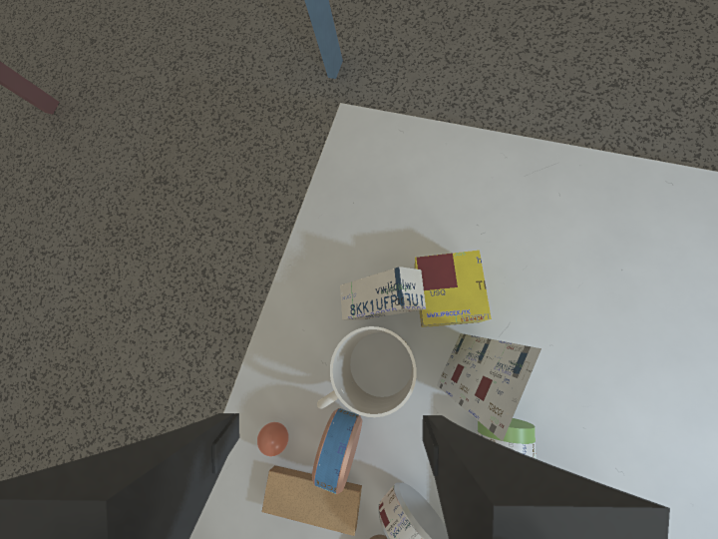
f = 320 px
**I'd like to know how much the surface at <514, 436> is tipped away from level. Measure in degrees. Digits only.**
1

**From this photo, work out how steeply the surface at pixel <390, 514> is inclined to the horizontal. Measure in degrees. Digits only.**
53

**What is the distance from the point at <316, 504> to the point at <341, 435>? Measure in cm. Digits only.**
11.7

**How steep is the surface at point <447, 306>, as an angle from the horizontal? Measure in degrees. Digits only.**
0

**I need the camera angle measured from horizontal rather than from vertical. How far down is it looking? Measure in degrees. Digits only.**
75

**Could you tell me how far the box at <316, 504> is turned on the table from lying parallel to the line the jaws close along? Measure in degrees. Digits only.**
8

